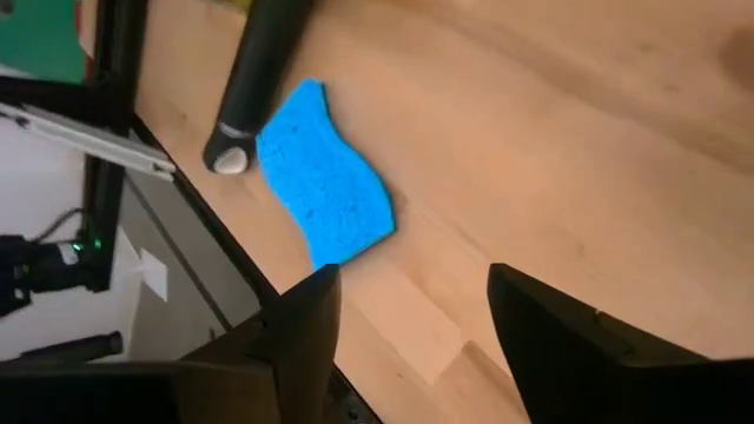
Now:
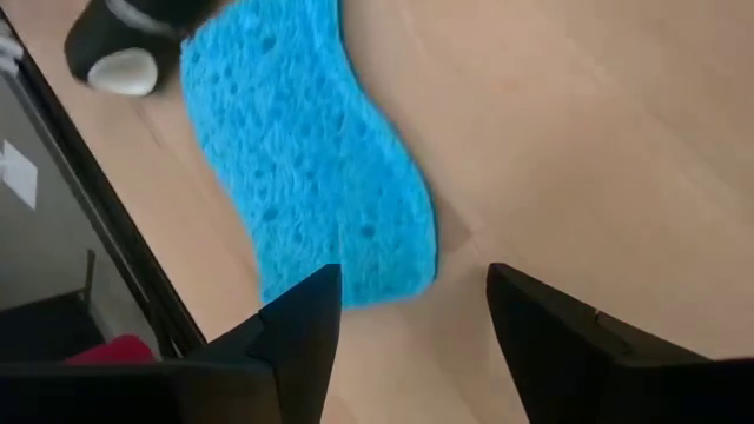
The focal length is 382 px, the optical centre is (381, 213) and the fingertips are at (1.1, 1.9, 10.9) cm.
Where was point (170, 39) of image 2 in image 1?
[250, 139]
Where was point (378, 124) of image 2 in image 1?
[351, 154]
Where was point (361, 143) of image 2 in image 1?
[343, 165]
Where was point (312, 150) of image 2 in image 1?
[325, 175]
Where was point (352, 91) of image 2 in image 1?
[336, 141]
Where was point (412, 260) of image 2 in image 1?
[378, 218]
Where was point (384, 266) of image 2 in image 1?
[364, 223]
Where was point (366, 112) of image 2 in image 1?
[346, 150]
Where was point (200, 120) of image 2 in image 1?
[269, 175]
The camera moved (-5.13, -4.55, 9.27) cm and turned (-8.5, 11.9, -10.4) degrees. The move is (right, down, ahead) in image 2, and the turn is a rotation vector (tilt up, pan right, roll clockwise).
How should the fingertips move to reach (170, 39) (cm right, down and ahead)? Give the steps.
Match in image 1: (250, 139)
Lens distortion: small
With the camera's turn undone = (250, 139) rotated by (8.5, -11.9, 10.4) degrees = (168, 33)
Shift in y = 33 − 39 = -6 px, too small to triangulate
Depth ≈ 14.6 cm
Right of the camera = (x − centre x) × depth ÷ focal length = (170 − 381) × 14.6 ÷ 382 = -8.1 cm
Down from the camera = (y − centre y) × depth ÷ focal length = (39 − 213) × 14.6 ÷ 382 = -6.7 cm
From the fingertips = (right, down, depth) − fingertips = (-8.1, -6.7, 14.6) − (1.1, 1.9, 10.9) = (-9.2, -8.6, 3.7) cm
Between the fingers? no
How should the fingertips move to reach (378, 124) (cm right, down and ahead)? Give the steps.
Match in image 1: (351, 154)
Lens distortion: small
With the camera's turn undone = (351, 154) rotated by (8.5, -11.9, 10.4) degrees = (284, 79)
Shift in x = 284 − 378 = -94 px
Pixels from centre = 284 − 381 = -97 px
Depth = (focal length × move right − pixels from centre × move ahead) ÷ shift = (382 × (-5.13) − (-97) × 9.27) ÷ (-94) = (-1959.66 − (-899.19)) ÷ (-94) = -1060.47 ÷ (-94) = 11.3 cm
Right of the camera = (x − centre x) × depth ÷ focal length = (378 − 381) × 11.3 ÷ 382 = -0.1 cm
Down from the camera = (y − centre y) × depth ÷ focal length = (124 − 213) × 11.3 ÷ 382 = -2.6 cm
From the fingertips = (right, down, depth) − fingertips = (-0.1, -2.6, 11.3) − (1.1, 1.9, 10.9) = (-1.2, -4.5, 0.4) cm
Between the fingers? no
